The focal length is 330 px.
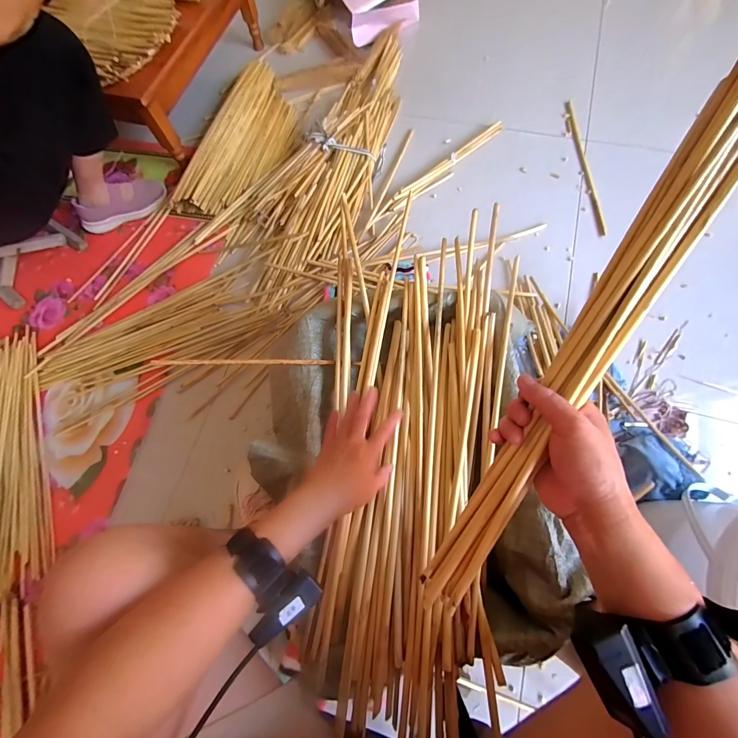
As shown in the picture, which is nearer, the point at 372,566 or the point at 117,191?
the point at 372,566

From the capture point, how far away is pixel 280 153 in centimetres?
106.7

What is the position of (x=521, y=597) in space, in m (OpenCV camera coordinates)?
(0.203, 0.303, 0.442)

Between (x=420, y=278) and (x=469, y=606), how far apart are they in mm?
464

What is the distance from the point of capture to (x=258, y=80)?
1.123 metres

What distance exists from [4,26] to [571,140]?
4.434 ft

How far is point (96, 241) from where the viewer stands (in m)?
1.001

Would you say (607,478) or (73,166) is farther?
(73,166)

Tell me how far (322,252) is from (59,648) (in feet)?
2.814

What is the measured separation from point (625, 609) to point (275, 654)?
682 mm

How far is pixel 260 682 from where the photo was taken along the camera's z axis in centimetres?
37.2

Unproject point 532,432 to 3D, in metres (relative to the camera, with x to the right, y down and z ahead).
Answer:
(0.144, 0.056, 0.291)

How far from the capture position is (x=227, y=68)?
1.215 m

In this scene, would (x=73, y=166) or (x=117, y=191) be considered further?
(x=117, y=191)

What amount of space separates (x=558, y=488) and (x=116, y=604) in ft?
1.266

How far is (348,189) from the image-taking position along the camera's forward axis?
0.967 meters

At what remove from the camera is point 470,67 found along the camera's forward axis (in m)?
1.156

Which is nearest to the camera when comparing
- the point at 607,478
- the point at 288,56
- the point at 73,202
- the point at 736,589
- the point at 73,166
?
the point at 607,478

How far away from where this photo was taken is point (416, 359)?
522mm

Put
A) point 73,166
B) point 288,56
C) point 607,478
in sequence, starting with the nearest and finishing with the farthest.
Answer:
point 607,478, point 73,166, point 288,56

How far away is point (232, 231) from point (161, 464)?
26.46 inches

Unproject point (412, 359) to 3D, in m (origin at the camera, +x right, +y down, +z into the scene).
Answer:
(0.070, -0.015, 0.535)

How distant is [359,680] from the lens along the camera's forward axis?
0.395 metres
